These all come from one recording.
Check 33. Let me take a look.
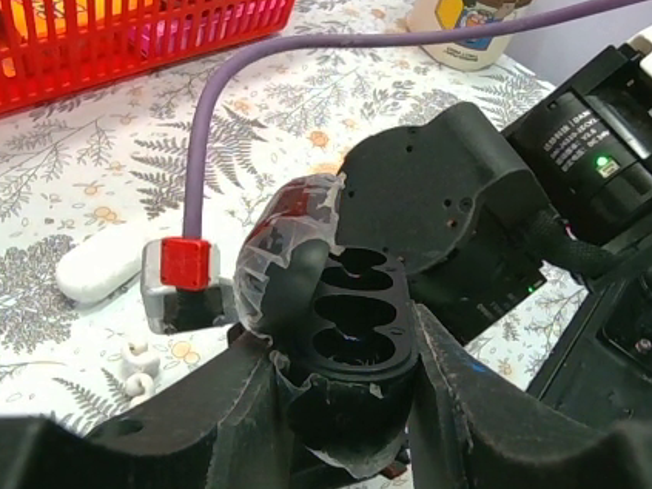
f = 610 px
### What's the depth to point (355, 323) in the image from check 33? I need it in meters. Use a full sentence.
The camera depth at point (355, 323) in the image from check 33 is 0.118 meters.

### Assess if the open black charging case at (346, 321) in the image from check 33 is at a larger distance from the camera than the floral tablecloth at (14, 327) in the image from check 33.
nope

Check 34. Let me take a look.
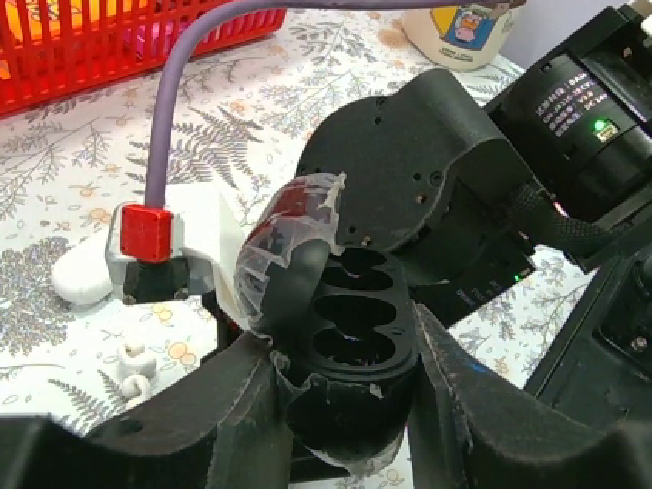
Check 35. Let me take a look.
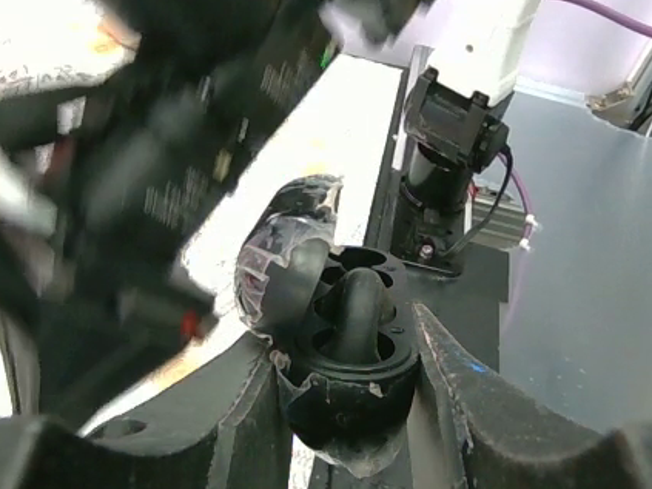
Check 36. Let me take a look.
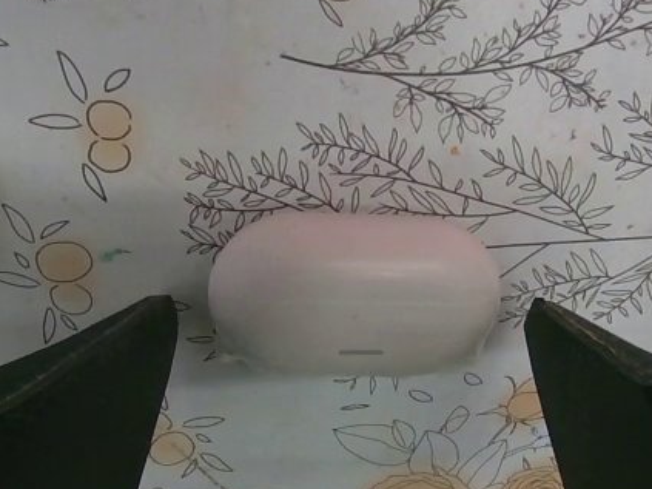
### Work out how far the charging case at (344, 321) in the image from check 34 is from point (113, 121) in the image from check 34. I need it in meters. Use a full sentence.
Point (113, 121) in the image from check 34 lies at a distance from the charging case at (344, 321) in the image from check 34 of about 0.472 meters.

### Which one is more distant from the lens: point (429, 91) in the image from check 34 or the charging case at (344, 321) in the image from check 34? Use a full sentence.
Between point (429, 91) in the image from check 34 and the charging case at (344, 321) in the image from check 34, the more distant from the lens is point (429, 91) in the image from check 34.

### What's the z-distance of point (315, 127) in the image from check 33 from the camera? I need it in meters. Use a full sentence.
Point (315, 127) in the image from check 33 is at a depth of 0.587 meters.

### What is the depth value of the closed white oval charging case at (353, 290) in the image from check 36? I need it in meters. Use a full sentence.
The estimated depth of the closed white oval charging case at (353, 290) in the image from check 36 from the camera is 0.130 meters.

